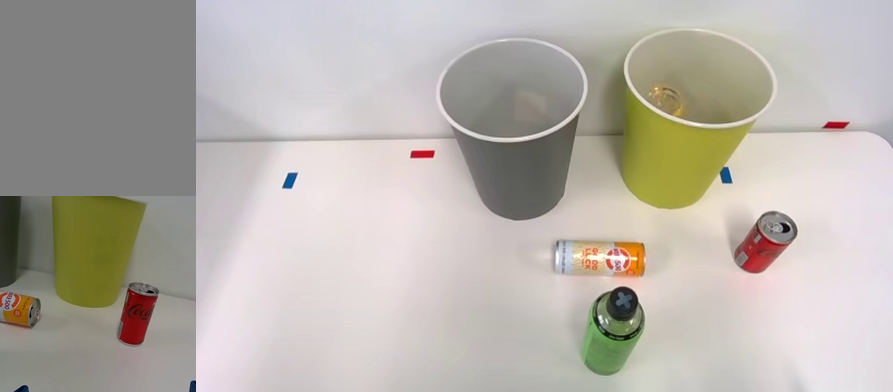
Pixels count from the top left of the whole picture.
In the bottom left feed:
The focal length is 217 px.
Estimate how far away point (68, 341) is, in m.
0.372
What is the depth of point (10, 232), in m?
0.461
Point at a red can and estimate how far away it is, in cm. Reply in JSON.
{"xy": [137, 314], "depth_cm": 35.7}
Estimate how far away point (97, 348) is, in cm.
37.2
